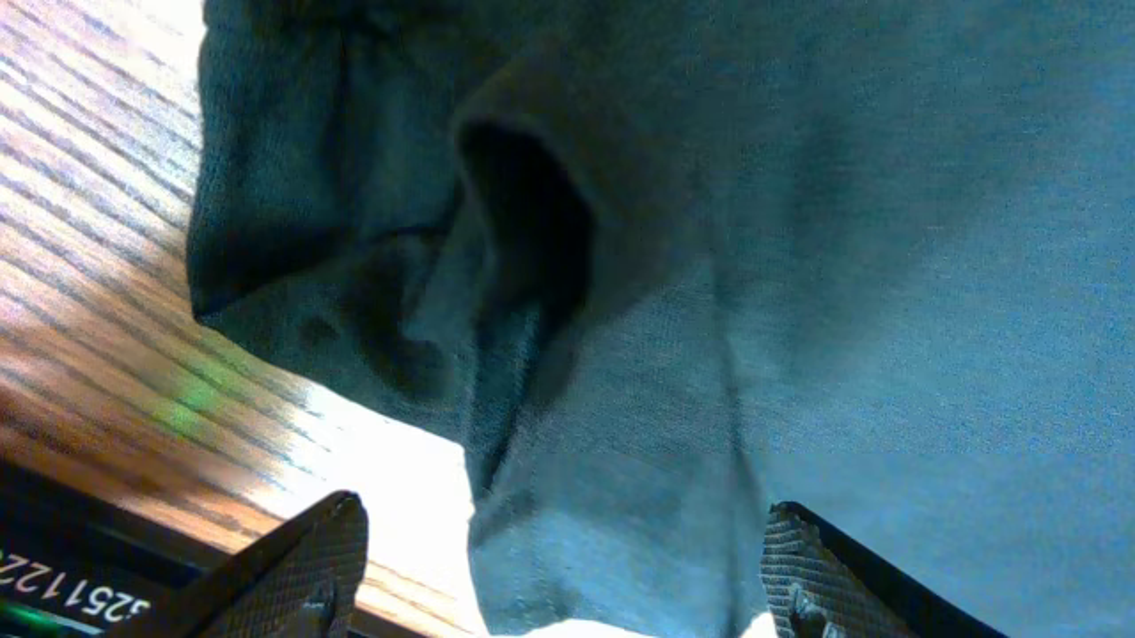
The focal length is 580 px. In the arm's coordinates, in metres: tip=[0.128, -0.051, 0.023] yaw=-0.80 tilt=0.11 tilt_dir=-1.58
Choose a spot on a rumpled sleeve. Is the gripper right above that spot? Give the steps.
Rumpled sleeve: at (603, 442)
Going straight down, the gripper lands at: (554, 404)
Gap right in the image: about 0.011 m
Gap up in the image: about -0.012 m
Image right, in the arm's axes = (cos(yaw), sin(yaw)) = (cos(-0.80), sin(-0.80)) = (0.697, -0.717)
Image up, in the arm's axes = (-sin(yaw), cos(yaw)) = (0.717, 0.697)
Move = gap right * image right + gap up * image up = 0.011 * (0.697, -0.717) + (-0.012) * (0.717, 0.697) = (-0.001, -0.016) m
Target = tip + move = (0.128, -0.051) + (-0.001, -0.016) = (0.127, -0.067) m
Length of the move = sqrt((-0.001)^2 + (-0.016)^2) = 0.016 m
Lined up (within 0.02 m)? 0.016 < 0.02, so yes
